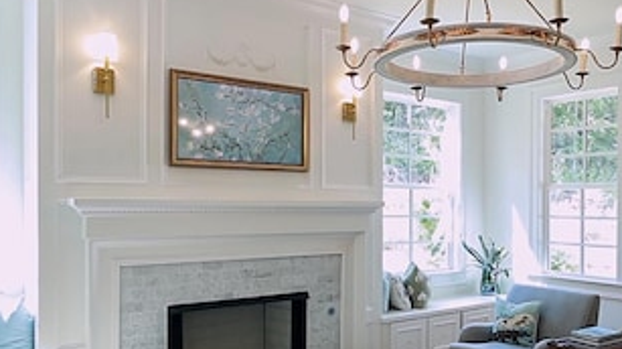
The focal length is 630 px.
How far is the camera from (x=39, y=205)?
12.9 ft

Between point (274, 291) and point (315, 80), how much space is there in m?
1.60

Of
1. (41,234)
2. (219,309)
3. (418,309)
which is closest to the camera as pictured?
(41,234)

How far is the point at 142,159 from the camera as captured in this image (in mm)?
4244

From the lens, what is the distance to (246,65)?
4618 mm

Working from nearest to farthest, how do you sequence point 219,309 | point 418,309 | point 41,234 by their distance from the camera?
point 41,234 → point 219,309 → point 418,309

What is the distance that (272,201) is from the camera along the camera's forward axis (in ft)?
14.9

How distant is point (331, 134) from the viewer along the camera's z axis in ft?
16.3

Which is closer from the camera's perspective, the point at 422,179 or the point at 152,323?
the point at 152,323

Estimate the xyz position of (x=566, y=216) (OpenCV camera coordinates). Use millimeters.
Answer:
(2429, 392, 5722)

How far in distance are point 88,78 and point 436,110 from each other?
3398 mm

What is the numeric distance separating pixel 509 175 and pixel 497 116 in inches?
25.2

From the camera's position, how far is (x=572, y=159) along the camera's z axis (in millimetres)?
5675

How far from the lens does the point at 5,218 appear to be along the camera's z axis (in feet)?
14.2

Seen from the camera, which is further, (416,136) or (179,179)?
(416,136)

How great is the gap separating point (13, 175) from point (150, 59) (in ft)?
3.65

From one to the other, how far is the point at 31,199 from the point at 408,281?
3.05 meters

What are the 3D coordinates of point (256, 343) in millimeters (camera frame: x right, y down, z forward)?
(-396, 1297, 4929)

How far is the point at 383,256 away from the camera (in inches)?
230

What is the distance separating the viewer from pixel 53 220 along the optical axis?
3994 millimetres

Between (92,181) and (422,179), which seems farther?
(422,179)

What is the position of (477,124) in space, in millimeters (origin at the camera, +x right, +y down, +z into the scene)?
(1745, -520, 6471)

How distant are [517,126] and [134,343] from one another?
4039 mm
